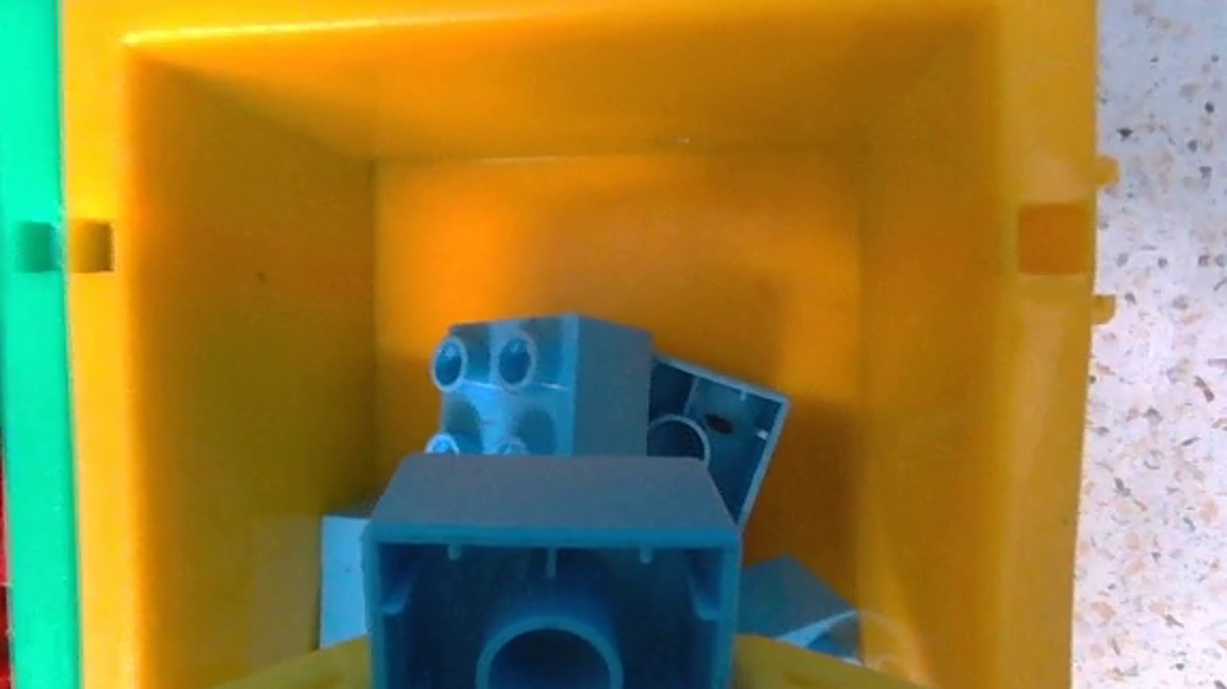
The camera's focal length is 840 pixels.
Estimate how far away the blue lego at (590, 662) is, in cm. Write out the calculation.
Actual size ≈ 3.1 cm
Edge pixels: (372, 662), (730, 662)
Size in the image = 730 − 372 = 358 px
Depth = focal length × actual size ÷ size in the image = 840 × 3.1 ÷ 358 = 7.3 cm
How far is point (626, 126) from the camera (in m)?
0.14
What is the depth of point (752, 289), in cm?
16.3
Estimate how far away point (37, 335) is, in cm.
10.9
